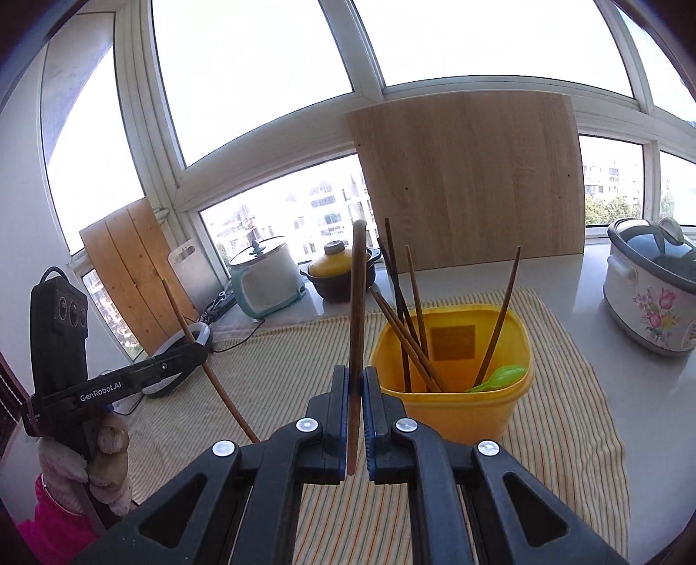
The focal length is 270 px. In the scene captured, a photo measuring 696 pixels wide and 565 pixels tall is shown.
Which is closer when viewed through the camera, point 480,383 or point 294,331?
point 480,383

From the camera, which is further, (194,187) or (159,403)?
(194,187)

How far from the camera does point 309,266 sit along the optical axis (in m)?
0.617

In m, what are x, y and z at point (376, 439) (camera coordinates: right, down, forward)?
(0.008, 0.041, 0.072)

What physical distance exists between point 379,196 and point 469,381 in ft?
1.453

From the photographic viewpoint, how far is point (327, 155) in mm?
582

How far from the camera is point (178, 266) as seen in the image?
2.269ft

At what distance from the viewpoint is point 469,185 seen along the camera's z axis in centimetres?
50.7

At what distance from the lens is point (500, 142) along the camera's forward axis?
1.425 ft

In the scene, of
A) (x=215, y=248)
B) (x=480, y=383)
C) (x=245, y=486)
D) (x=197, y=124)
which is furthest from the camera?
(x=215, y=248)

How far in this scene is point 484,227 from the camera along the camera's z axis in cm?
54.7

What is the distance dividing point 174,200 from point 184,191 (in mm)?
51

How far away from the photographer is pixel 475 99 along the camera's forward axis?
15.64 inches

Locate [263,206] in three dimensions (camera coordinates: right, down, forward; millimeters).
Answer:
(-260, -287, 740)

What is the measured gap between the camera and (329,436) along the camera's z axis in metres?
0.076

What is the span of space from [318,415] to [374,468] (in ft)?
0.097

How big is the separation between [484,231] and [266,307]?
55.9 centimetres

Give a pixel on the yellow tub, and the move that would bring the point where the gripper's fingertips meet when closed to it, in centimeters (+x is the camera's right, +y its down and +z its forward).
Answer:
[453, 361], offset (12.0, 3.3, 16.2)
